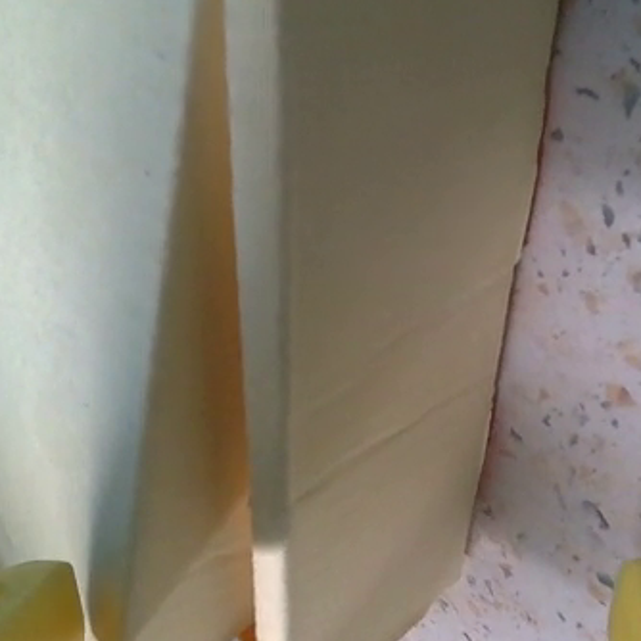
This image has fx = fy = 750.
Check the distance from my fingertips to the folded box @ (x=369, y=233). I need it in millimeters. roughly 47 mm
